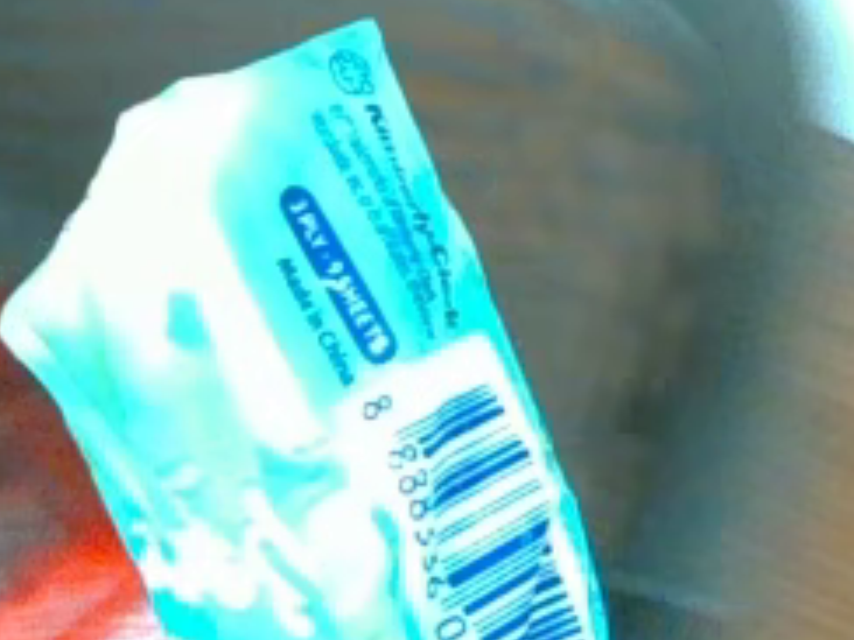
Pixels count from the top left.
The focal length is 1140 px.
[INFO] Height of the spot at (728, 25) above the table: 0.9 in
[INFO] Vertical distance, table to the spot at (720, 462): 0.0 in
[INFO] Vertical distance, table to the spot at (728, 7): 1.2 in
